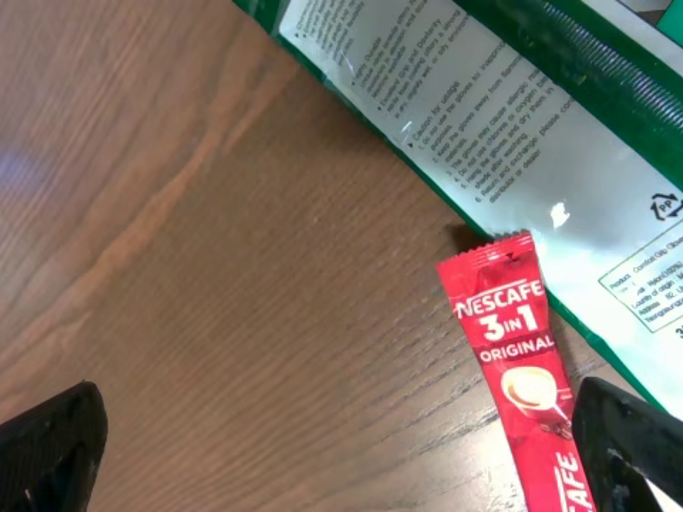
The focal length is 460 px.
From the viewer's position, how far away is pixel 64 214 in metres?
0.280

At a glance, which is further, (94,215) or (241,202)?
(94,215)

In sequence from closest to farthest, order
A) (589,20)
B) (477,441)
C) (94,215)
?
1. (589,20)
2. (477,441)
3. (94,215)

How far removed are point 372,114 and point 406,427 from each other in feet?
0.424

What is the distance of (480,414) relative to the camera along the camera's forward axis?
0.596ft

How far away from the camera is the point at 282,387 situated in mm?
222

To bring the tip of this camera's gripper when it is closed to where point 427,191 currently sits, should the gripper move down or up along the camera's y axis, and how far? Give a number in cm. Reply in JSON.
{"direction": "up", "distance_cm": 6.0}

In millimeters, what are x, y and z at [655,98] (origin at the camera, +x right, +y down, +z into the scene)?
(84, -42, 125)

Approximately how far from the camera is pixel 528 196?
0.154 meters

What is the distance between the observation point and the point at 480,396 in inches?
7.12

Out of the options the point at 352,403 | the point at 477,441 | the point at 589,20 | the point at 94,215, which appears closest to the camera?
the point at 589,20

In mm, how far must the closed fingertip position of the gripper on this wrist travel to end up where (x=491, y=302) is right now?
86

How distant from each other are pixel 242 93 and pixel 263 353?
12.4 centimetres

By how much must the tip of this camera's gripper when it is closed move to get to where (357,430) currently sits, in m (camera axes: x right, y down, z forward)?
(0.010, 0.043, 0.111)

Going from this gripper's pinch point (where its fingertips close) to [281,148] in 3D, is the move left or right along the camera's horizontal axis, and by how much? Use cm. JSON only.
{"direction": "left", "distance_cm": 2.5}

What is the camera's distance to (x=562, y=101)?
140 millimetres

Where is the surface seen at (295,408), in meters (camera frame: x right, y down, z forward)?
(-0.022, 0.073, 0.220)

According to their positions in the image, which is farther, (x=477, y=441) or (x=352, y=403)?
(x=352, y=403)

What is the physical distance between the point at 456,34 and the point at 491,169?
1.81 inches

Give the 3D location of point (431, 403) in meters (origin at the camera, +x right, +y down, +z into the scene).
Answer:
(0.037, 0.060, 0.190)

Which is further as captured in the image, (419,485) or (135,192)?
(135,192)

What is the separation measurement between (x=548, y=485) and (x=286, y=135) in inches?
6.79

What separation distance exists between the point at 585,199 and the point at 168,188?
193mm

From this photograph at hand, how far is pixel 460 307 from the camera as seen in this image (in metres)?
0.164

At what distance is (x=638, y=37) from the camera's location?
12.4cm

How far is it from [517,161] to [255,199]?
118 mm

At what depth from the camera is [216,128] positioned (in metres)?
0.223
